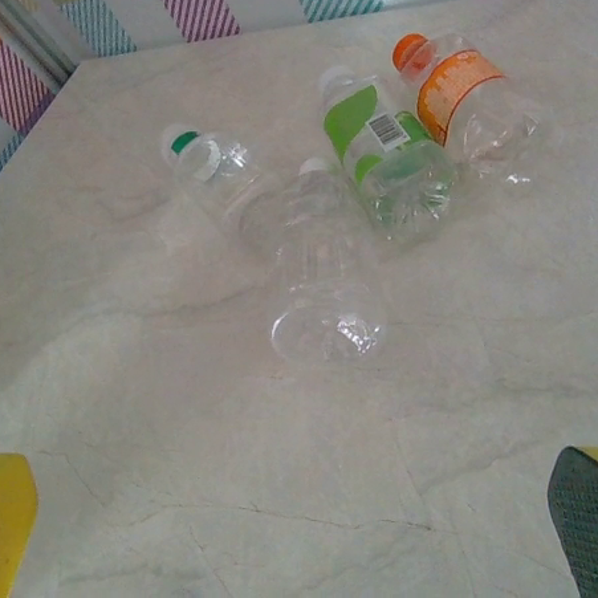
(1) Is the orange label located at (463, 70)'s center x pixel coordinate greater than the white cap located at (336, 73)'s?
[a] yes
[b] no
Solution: a
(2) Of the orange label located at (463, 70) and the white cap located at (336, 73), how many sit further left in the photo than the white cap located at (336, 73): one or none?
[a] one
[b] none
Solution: b
